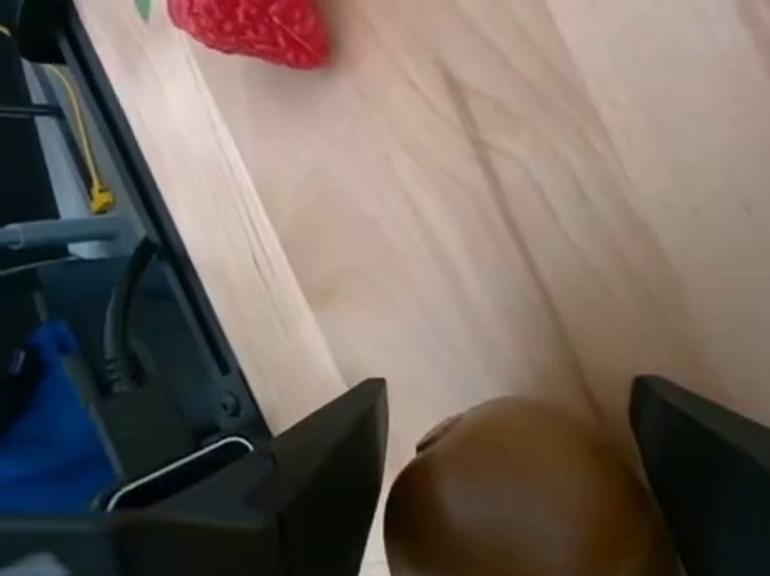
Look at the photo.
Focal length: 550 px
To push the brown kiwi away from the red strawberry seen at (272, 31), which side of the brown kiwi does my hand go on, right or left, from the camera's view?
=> Left.
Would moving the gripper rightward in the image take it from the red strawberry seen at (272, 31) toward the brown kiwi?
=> Yes.
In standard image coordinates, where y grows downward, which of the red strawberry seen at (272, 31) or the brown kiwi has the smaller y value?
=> The red strawberry.
